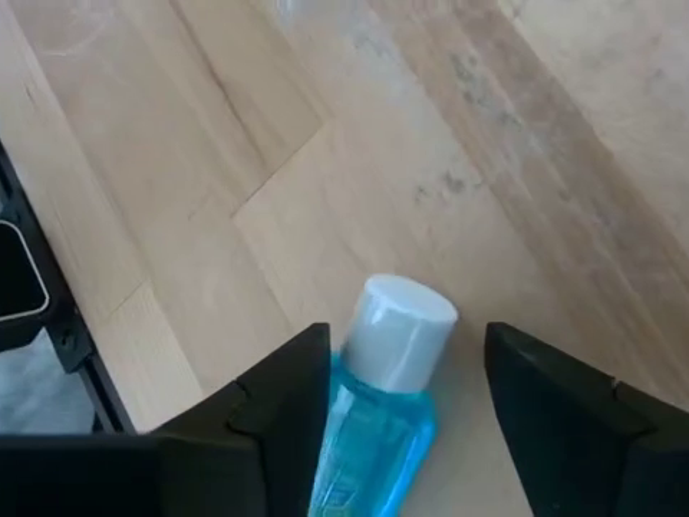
L/R offset to the white cap:
left 0.1 cm
gripper-frame vertical shift to the white cap:
up 0.9 cm
